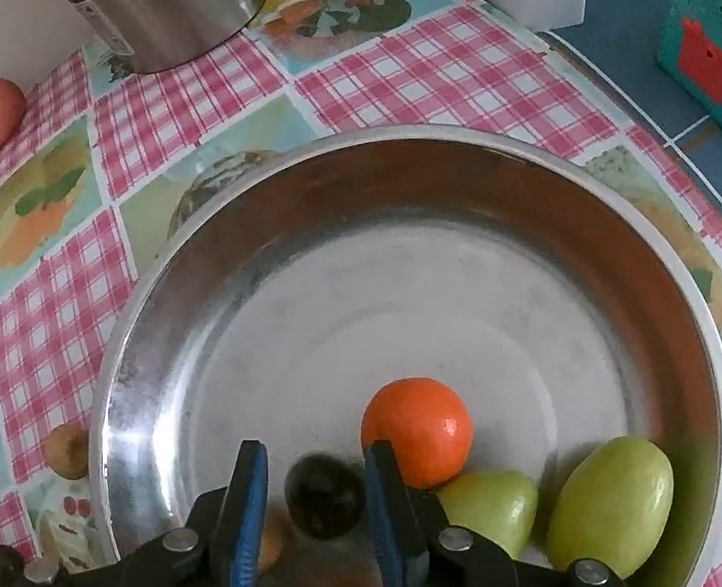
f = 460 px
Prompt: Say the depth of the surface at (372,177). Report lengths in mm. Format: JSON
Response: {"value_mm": 180}

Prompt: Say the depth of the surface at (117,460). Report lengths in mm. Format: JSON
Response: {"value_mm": 152}

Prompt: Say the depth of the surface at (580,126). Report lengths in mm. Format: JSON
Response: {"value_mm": 194}

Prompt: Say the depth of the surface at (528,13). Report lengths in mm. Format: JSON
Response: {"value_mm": 214}

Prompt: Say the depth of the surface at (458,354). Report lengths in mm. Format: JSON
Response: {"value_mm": 169}

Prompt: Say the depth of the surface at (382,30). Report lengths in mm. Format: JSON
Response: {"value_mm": 241}

